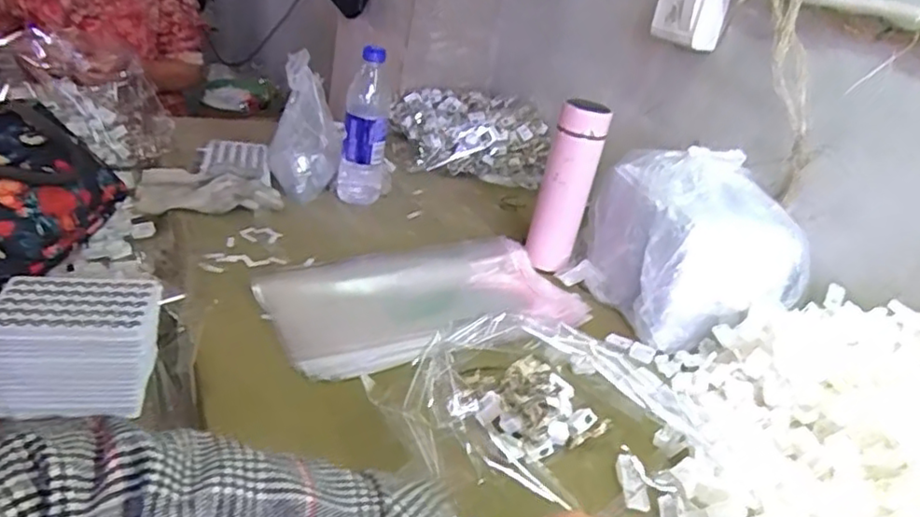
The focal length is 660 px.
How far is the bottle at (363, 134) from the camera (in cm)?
94.2
